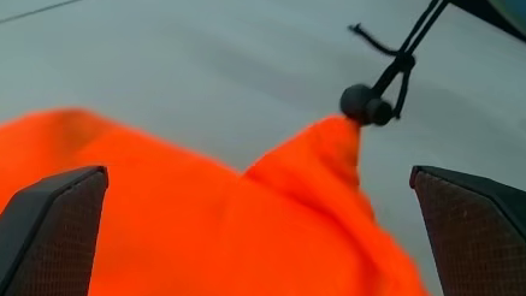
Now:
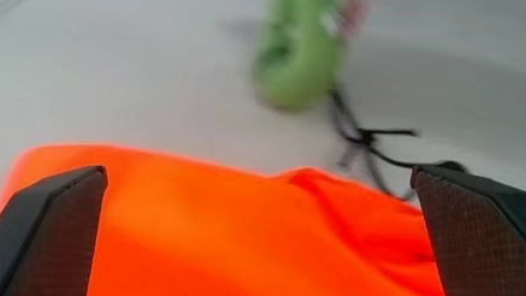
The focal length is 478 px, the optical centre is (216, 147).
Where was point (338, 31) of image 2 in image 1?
moved
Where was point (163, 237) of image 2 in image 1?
hidden
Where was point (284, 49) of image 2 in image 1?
moved
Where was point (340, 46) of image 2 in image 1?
moved
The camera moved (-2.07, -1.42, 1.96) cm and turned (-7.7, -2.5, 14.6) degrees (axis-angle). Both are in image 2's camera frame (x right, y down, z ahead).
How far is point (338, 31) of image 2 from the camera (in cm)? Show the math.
Match in image 1: it moved, so can't triangulate
Estimated depth ≈ 23.7 cm
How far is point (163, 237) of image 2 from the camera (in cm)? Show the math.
Match in image 1: hidden, so can't triangulate
Estimated depth ≈ 18.0 cm
